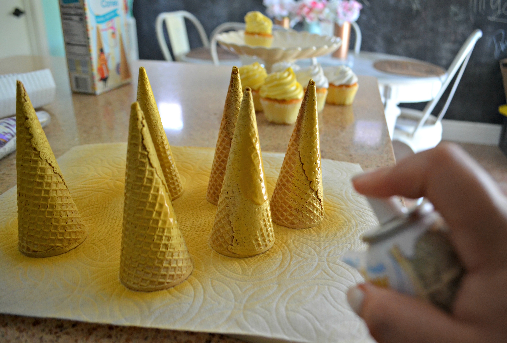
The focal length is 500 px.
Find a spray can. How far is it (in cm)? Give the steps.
Position in the image: (409, 253)
Edges: (368, 200), (455, 292)
Span in the image = √((455 − 368)² + (292 − 200)²) = 127 px
Real span ≈ 7.9 cm
Depth = focal length × real span / span in the image = 500 × 7.9 / 127 = 31.1 cm
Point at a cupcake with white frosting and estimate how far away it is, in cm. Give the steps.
Position in the image: (318, 81)
Edges: (307, 67), (325, 103)
Span in the image = √((325 − 307)² + (103 − 67)²) = 40 px
Real span ≈ 6.0 cm
Depth = focal length × real span / span in the image = 500 × 6.0 / 40 = 75.0 cm
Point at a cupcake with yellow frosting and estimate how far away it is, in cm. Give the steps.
Position in the image: (281, 97)
Edges: (280, 123), (283, 71)
Span in the image = √((283 − 280)² + (123 − 71)²) = 52 px
Real span ≈ 7.3 cm
Depth = focal length × real span / span in the image = 500 × 7.3 / 52 = 70.2 cm
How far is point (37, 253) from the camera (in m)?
0.422
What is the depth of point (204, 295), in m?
0.396
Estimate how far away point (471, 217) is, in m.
0.300
